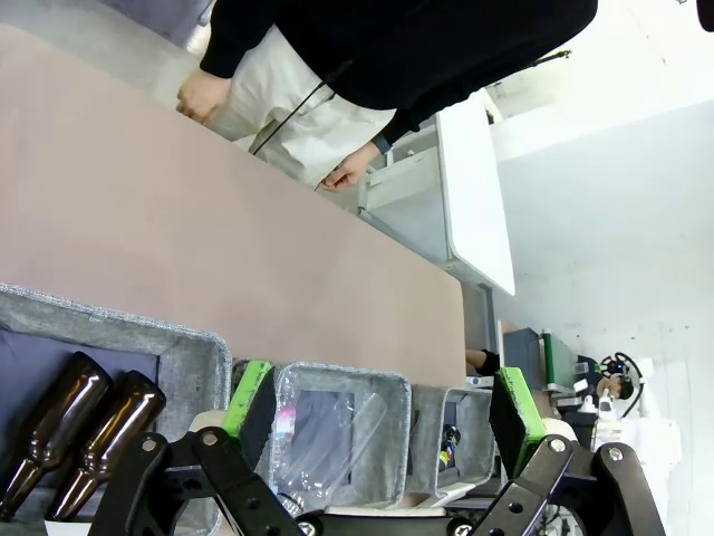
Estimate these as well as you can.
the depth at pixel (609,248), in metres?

Somewhere near 2.839 m.

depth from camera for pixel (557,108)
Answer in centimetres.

Approximately 186.8 cm.

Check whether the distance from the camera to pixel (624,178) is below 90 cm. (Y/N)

N

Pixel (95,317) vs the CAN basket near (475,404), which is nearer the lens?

Looks like pixel (95,317).

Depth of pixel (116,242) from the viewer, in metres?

It's roughly 0.421 m from the lens.

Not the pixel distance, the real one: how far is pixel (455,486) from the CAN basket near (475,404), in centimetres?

Best guess: 21.1 cm.

